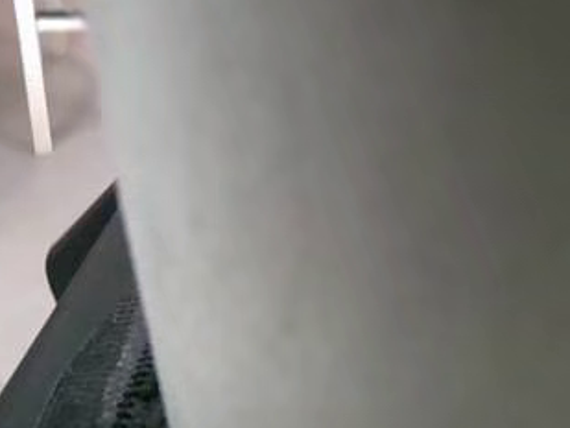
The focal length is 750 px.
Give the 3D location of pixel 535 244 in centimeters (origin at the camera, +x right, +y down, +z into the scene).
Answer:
(1.6, 0.2, 4.7)

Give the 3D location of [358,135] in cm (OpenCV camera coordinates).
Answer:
(0.5, -0.5, 4.6)

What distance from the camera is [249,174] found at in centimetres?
5.0

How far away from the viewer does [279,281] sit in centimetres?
5.4

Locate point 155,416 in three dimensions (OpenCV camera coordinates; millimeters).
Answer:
(-11, 17, 67)

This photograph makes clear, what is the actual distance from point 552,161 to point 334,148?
0.013 m

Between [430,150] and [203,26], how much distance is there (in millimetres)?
16

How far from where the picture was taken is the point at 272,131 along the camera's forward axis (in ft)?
0.157

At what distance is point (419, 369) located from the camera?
0.054 metres

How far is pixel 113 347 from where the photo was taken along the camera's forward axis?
6.9 centimetres

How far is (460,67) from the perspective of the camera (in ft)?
0.137

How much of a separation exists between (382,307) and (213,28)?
0.072 ft

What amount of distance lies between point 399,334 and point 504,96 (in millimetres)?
19

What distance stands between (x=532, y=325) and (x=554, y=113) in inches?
0.61

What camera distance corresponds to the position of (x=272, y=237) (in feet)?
0.171

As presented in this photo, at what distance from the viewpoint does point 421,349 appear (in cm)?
5.3

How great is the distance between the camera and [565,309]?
0.049 metres

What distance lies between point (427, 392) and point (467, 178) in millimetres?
18
